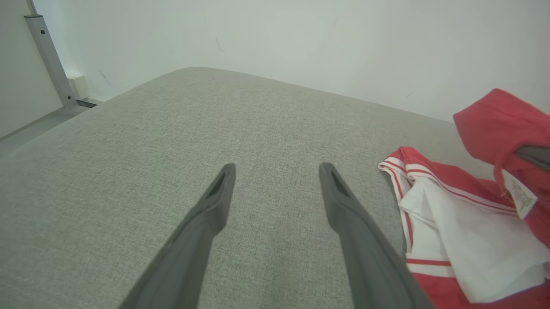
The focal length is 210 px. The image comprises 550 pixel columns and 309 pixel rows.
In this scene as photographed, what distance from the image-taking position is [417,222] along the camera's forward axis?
19.6 centimetres

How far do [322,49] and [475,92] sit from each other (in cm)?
45.3

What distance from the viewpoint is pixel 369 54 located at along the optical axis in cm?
56.6

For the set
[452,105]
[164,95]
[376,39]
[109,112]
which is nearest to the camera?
[109,112]

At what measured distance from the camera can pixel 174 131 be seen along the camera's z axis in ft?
0.859

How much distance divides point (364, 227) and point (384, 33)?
2.099 ft

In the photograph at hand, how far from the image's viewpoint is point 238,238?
0.581 ft

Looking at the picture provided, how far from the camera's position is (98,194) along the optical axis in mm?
189

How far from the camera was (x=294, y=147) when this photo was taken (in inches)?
10.38

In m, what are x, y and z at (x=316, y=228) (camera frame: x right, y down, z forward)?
(0.037, 0.060, 0.191)

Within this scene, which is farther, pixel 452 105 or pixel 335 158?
pixel 452 105

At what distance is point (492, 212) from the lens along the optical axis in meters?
0.193

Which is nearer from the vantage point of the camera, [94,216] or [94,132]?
[94,216]

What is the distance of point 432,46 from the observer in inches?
20.81

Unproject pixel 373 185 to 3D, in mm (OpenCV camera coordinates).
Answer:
(110, 24, 233)

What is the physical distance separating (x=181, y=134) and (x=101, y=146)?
0.088 metres

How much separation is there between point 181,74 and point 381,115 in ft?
1.339

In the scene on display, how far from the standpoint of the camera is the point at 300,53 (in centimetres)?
59.6

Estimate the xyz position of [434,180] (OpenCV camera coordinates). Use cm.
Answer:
(16.4, 1.7, 21.2)

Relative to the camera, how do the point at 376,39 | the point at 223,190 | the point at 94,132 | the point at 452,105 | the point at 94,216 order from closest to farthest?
the point at 223,190 < the point at 94,216 < the point at 94,132 < the point at 376,39 < the point at 452,105

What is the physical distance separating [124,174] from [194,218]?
0.589 feet

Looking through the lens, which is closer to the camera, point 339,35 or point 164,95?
point 164,95

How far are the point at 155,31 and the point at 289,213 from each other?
2.403 feet
